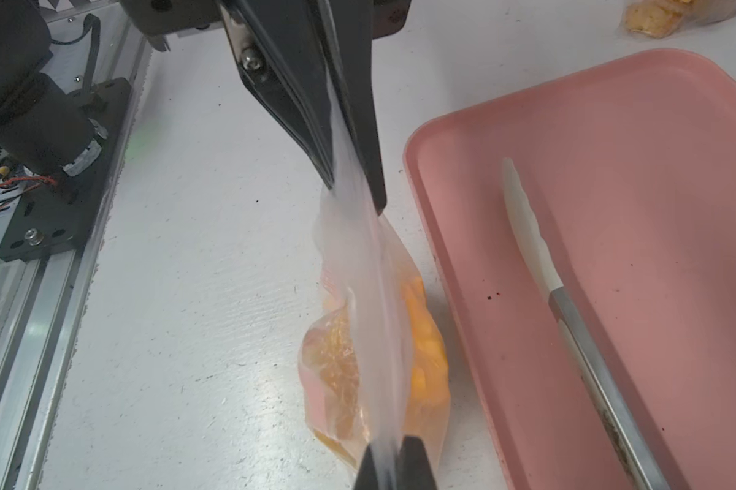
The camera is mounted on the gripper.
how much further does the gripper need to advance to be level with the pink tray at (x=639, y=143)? 23.8cm or so.
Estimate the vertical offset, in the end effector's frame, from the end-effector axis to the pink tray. You need 0.5cm up.
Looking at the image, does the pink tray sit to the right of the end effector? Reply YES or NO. YES
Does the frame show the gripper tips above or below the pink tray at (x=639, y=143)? In the frame, the gripper tips are below the pink tray at (x=639, y=143).
